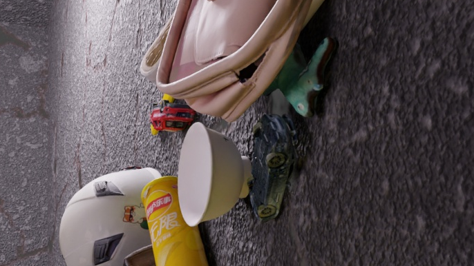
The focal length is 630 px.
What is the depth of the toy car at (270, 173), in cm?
63.5
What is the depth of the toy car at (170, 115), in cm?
95.2
